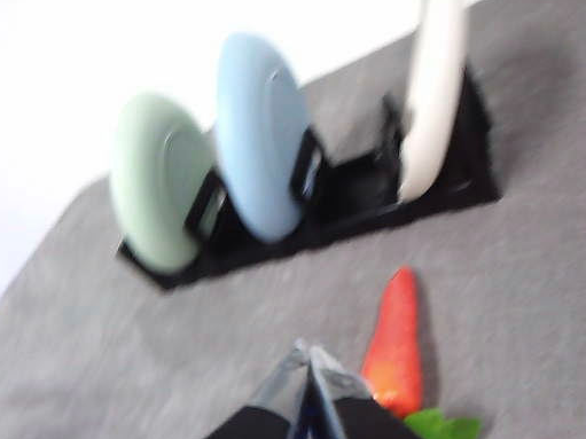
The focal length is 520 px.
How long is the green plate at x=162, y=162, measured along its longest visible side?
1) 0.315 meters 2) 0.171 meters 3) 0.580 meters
2) 0.171 meters
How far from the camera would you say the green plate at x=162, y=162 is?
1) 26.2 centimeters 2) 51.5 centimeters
2) 51.5 centimeters
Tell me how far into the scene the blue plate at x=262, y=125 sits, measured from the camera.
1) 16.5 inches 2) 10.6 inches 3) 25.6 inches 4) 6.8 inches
1) 16.5 inches
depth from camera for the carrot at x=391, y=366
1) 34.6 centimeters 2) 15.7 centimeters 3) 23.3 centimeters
1) 34.6 centimeters
